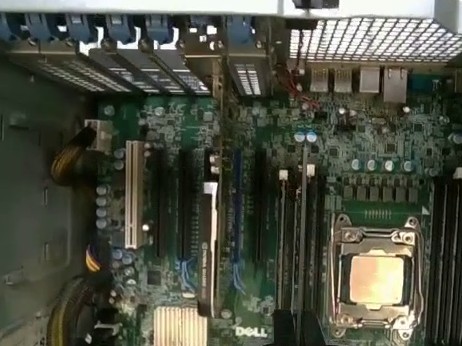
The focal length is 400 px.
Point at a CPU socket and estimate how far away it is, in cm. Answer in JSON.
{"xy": [376, 282], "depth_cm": 31.6}
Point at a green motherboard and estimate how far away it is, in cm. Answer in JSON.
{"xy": [373, 157], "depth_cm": 31.6}
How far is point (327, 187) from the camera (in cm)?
31.9
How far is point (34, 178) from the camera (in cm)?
25.6
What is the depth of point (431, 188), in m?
0.317
